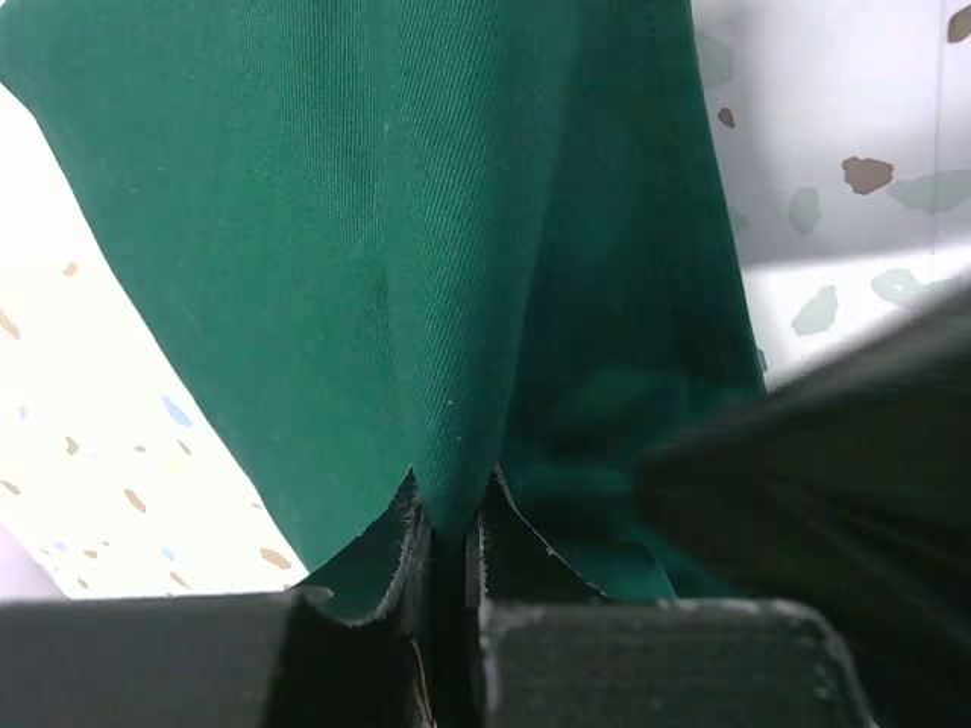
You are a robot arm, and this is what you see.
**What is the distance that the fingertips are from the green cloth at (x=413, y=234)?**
6.7 centimetres.

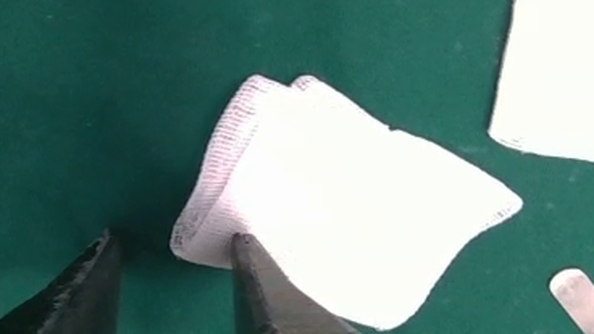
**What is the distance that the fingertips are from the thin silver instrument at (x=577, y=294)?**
10.9 centimetres.

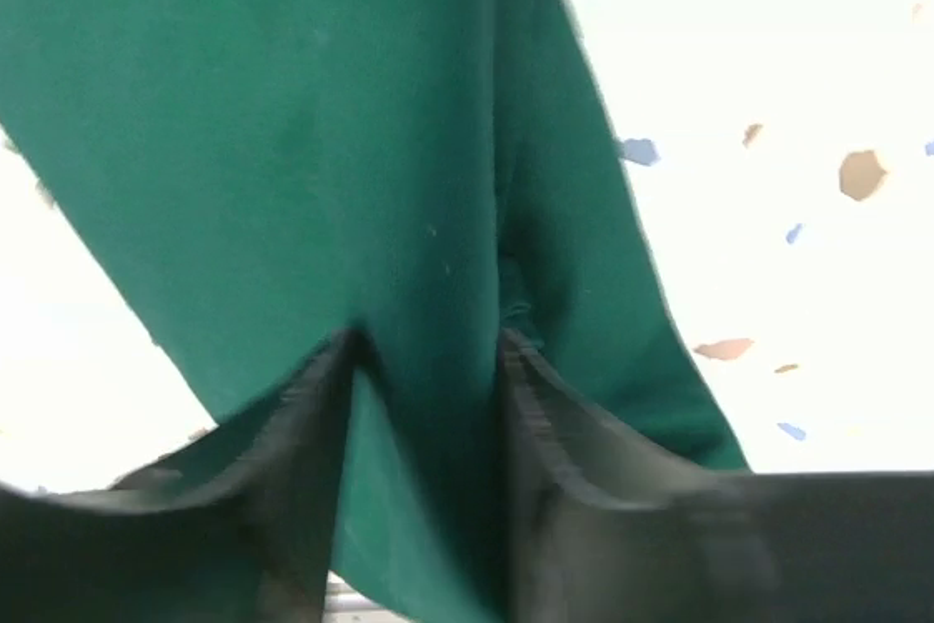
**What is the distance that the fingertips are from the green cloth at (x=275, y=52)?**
8.6 centimetres.

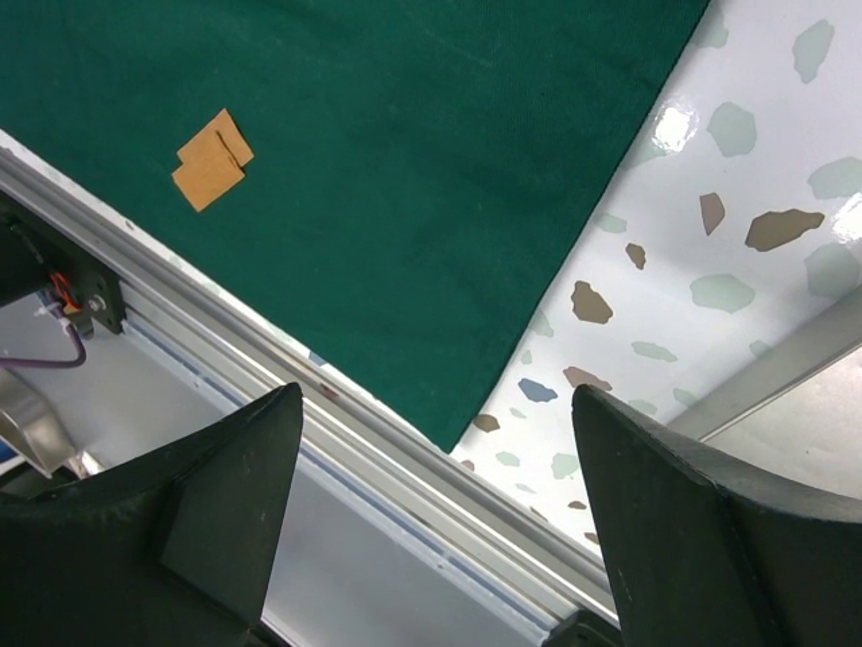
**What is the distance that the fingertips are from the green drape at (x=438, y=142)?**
10.2 centimetres.

